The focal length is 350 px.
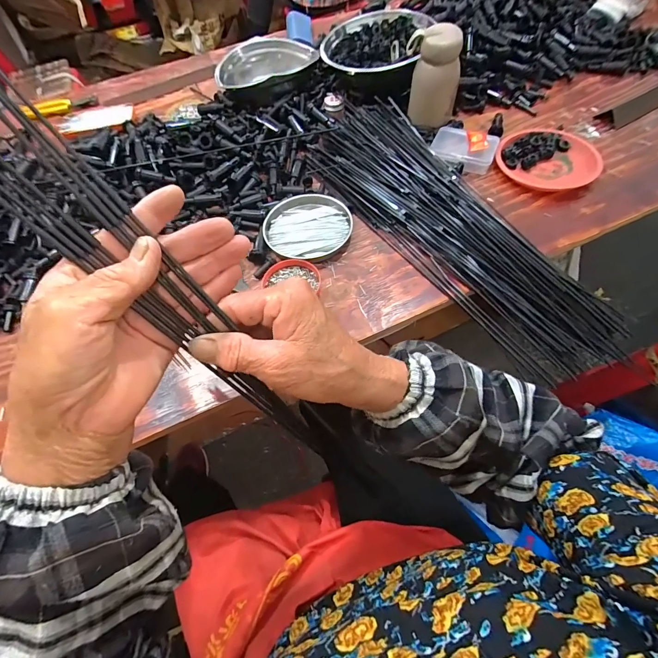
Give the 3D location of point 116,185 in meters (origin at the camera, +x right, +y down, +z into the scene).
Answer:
(-0.385, -0.261, 0.637)

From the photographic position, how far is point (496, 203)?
22.34 inches

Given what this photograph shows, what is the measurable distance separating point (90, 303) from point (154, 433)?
10.91 inches

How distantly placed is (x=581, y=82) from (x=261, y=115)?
2.188 feet

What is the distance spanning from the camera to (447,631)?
21.6 centimetres

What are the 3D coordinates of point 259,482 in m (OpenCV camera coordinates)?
(-0.222, 0.494, 1.130)

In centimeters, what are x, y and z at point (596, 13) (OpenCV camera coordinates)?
(60.4, -71.2, 79.3)

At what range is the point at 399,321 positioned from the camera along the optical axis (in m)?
0.465

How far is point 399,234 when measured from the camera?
53.3cm

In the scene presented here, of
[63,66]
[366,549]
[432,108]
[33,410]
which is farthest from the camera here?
[63,66]

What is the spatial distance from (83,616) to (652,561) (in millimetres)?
301

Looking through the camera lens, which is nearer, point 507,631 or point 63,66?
point 507,631

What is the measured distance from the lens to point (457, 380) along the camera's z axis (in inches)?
9.65

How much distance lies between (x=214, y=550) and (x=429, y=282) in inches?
20.00

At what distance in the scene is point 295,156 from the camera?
64.8cm

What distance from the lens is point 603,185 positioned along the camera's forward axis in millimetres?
551

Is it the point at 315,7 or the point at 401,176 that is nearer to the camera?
the point at 401,176

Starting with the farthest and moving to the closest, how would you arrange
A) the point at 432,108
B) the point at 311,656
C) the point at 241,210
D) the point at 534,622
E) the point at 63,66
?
1. the point at 63,66
2. the point at 432,108
3. the point at 241,210
4. the point at 311,656
5. the point at 534,622

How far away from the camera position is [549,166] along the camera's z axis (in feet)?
1.925

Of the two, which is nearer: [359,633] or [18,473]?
[18,473]

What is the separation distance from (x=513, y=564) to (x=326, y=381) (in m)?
0.175

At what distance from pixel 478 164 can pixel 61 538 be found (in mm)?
666

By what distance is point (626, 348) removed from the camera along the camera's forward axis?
4.141 feet
